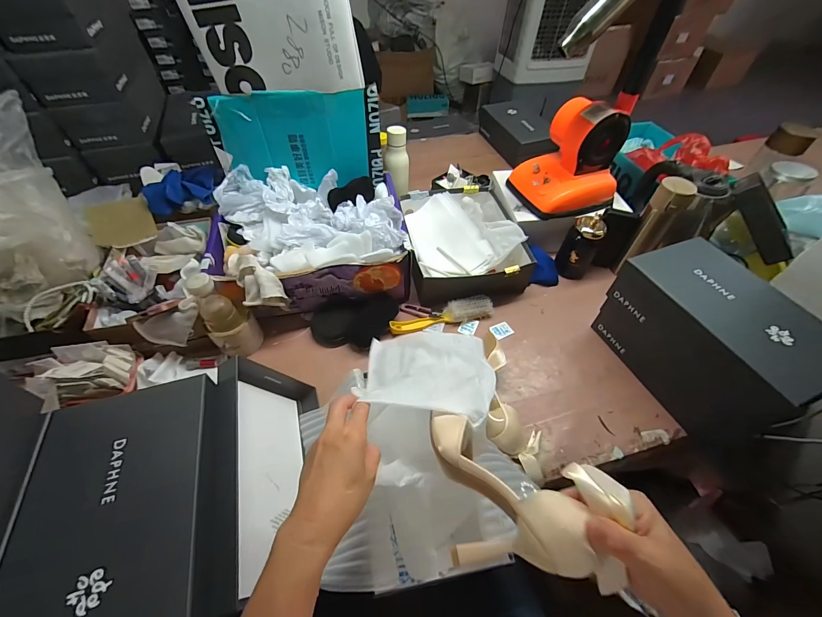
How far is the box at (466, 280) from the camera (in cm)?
85.4
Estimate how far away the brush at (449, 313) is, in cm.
76.3
